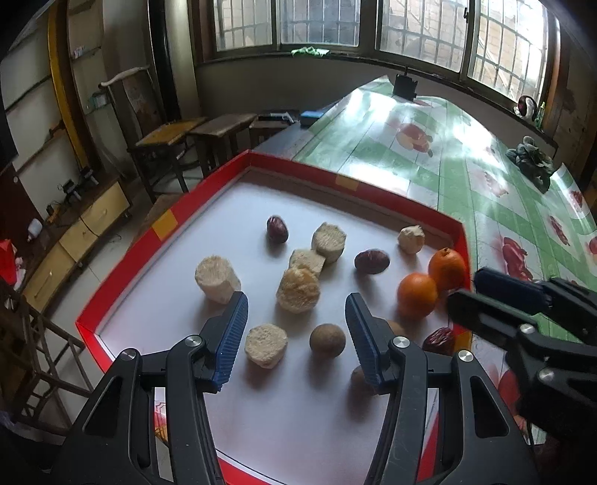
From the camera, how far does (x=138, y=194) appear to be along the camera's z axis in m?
1.504

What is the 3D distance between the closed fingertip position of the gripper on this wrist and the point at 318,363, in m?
0.044

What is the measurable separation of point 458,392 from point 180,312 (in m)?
0.174

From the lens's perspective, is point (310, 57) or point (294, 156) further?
point (310, 57)

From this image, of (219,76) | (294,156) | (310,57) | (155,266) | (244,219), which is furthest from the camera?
(219,76)

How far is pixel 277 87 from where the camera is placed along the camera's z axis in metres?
1.320

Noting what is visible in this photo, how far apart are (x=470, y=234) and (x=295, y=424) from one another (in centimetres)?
27.4

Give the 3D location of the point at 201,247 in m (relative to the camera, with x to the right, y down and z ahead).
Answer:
(-0.084, 0.003, 0.194)

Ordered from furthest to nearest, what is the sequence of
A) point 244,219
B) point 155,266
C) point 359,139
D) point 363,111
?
point 363,111 > point 359,139 > point 244,219 > point 155,266

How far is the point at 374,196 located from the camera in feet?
0.746

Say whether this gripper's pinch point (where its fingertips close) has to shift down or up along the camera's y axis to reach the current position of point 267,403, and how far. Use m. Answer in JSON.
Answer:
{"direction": "down", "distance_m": 0.062}

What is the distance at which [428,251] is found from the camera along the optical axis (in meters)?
0.199

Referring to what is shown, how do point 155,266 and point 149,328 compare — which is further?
point 155,266

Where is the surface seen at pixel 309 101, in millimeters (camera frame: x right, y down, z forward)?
(93, -949, 1322)

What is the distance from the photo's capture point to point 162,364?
0.214ft

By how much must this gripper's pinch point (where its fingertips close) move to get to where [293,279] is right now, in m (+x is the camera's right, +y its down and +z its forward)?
(-0.001, -0.012, 0.014)

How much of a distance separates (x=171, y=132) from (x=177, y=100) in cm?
39.1

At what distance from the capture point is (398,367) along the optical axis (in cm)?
6.7

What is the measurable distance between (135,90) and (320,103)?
1257mm

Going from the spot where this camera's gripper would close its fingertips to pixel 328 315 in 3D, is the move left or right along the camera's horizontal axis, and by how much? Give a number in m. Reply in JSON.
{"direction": "right", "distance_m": 0.023}

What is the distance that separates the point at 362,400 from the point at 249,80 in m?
1.805

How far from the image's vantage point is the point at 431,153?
0.339 m

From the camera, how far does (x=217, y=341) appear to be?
0.077 m

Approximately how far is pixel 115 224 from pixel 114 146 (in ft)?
1.917

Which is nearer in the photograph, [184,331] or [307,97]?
[184,331]

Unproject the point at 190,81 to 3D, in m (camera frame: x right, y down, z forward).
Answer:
(-0.809, -1.255, 1.315)

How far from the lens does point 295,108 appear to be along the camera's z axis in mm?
1389
